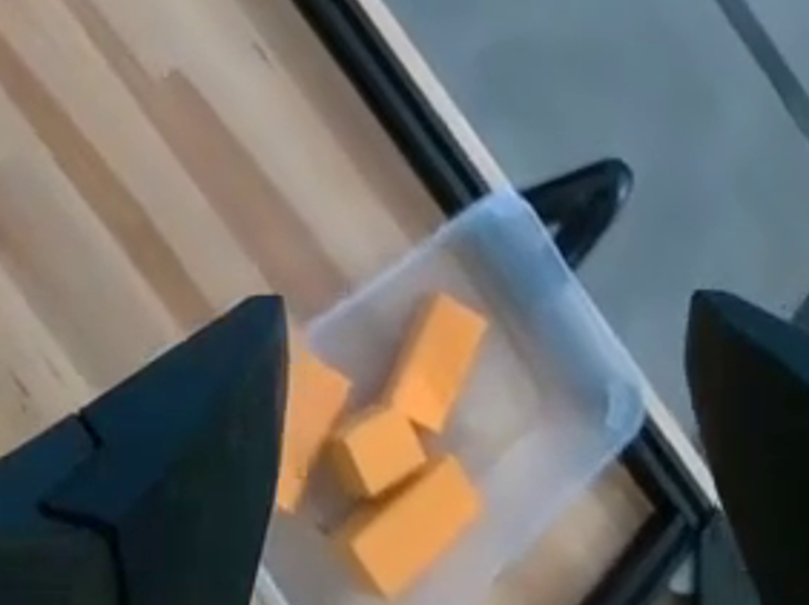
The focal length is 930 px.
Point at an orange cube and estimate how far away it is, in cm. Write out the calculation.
Position in the image: (446, 336)
Opposite edges: (411, 419), (462, 304)
Apparent size = √((462 − 411)² + (419 − 304)²) = 126 px
True size ≈ 6.0 cm
Depth = focal length × true size / apparent size = 930 × 6.0 / 126 = 44.3 cm
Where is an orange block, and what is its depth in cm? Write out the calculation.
Position in the image: (403, 531)
Opposite edges: (356, 573), (466, 475)
Apparent size = √((466 − 356)² + (573 − 475)²) = 147 px
True size ≈ 6.3 cm
Depth = focal length × true size / apparent size = 930 × 6.3 / 147 = 39.9 cm
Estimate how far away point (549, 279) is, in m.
0.430
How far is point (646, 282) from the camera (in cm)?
165.1
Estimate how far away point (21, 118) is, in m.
0.397
